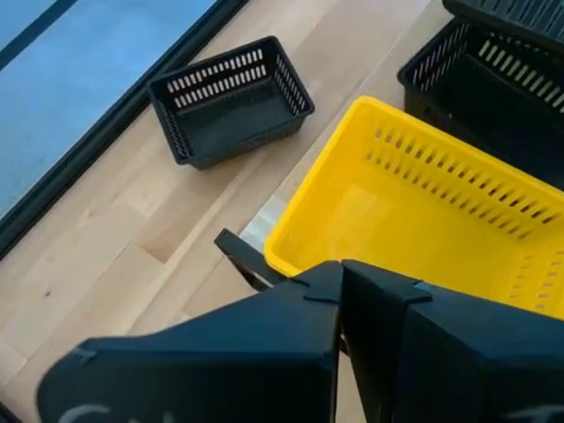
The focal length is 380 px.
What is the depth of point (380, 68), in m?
0.31
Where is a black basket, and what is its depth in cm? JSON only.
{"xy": [233, 103], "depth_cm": 47.0}
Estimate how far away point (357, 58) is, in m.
0.50
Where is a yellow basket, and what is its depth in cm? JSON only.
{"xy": [410, 205], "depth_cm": 26.0}
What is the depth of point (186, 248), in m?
0.41
